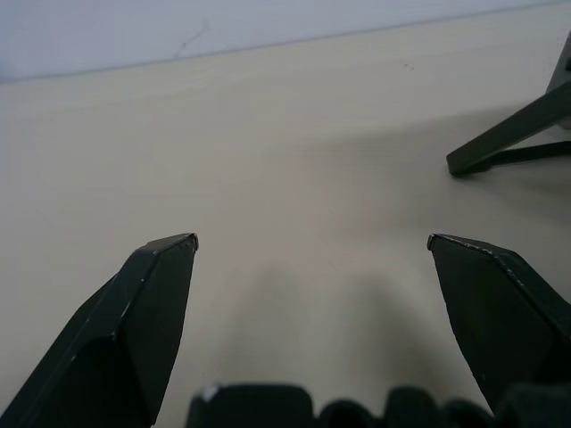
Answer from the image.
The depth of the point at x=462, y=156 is 0.166 meters.
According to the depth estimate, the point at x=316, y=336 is 0.104 meters from the camera.
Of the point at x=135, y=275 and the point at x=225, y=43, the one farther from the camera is the point at x=225, y=43.
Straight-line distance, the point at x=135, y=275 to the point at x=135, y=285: 0.003 meters.
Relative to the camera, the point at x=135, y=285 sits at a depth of 0.065 meters.
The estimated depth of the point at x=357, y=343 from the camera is 0.102 meters.
